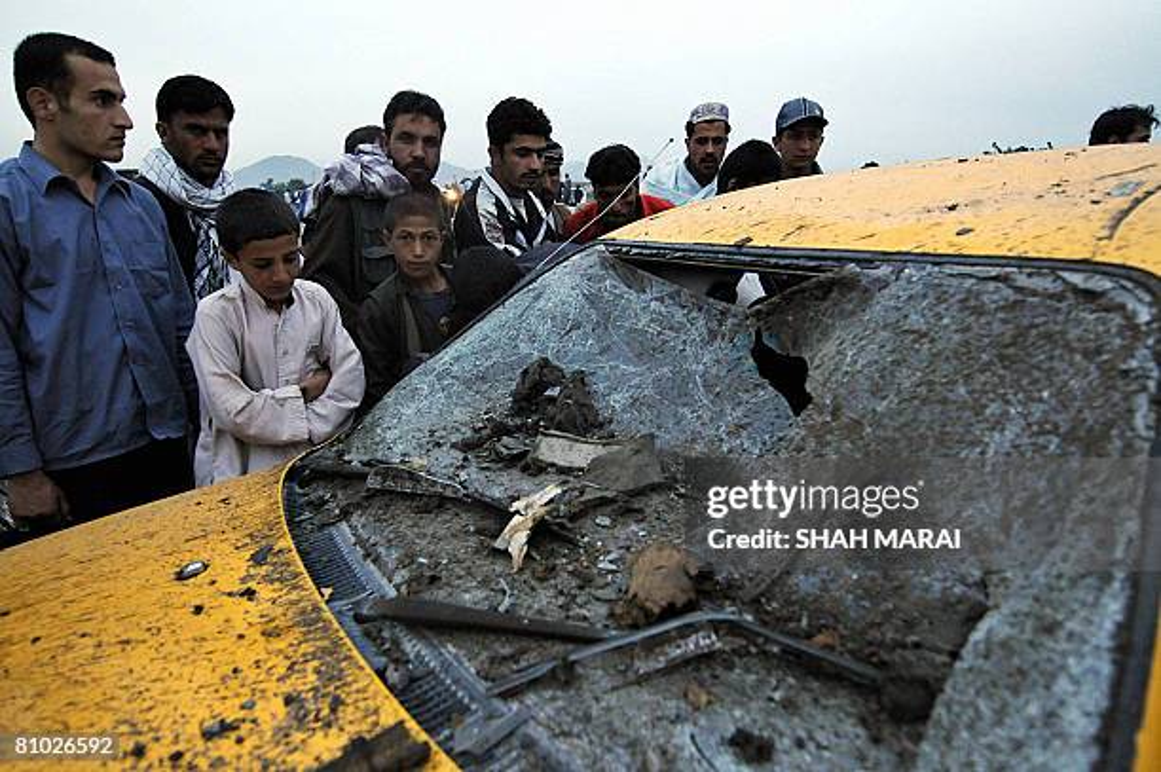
Prompt: Can you tell how far the white scarf at (x=196, y=215) is from the camera (m)? A rough figure will do.
Response: 2.1 meters

Prompt: Between the car roof at (x=945, y=209) and the man wearing scarf at (x=368, y=198), what's closest to the camera?
Response: The car roof

Prompt: Measured from the camera, is the spot at (x=1152, y=389) farther than the spot at (x=88, y=416)? (yes/no)
Response: No

Prompt: is the spot at (x=52, y=63) further away than 0.9 meters from cam
(yes/no)
Response: Yes

Prompt: How far from the camera would you say the spot at (x=907, y=319) is (m)? A rough figure will do.
Response: 1.1 meters

Prompt: I'm wondering how far the car roof at (x=945, y=209) is from the white scarf at (x=196, y=215). I need it in m. A rough figure will do.
Response: 1.9 meters

